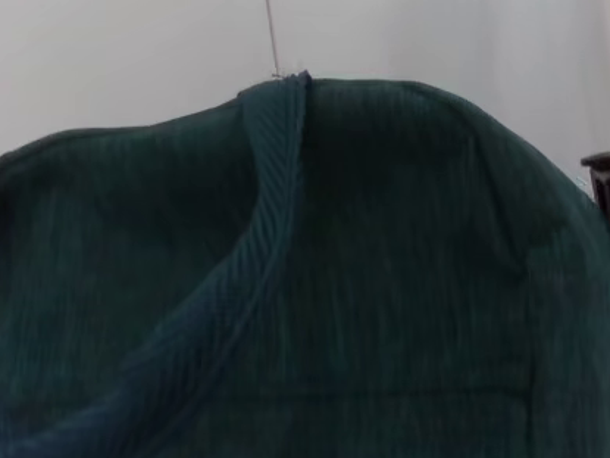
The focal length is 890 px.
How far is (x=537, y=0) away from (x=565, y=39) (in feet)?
0.253

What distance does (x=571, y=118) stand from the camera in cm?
110.7

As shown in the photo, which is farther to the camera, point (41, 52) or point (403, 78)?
point (403, 78)

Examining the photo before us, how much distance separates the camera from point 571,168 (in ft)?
3.581

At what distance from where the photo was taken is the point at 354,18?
77.8 centimetres

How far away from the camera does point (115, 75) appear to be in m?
0.573

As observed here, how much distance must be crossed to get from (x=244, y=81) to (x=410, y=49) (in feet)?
0.765

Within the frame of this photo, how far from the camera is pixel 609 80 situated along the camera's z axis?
3.976 ft

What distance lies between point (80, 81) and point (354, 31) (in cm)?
29.9

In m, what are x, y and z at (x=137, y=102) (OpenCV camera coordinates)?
(-0.109, -0.082, 0.585)

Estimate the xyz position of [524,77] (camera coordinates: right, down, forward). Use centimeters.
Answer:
(24.4, -16.9, 101.6)

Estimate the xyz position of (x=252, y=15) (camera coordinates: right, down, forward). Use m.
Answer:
(-0.040, -0.160, 0.679)

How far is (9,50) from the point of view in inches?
20.33

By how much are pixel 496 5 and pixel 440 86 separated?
0.161m

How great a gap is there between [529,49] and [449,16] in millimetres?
176

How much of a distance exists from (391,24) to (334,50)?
9.5 centimetres

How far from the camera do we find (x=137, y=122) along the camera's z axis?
1.917 feet

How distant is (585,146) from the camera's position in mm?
1132

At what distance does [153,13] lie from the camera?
1.979 ft
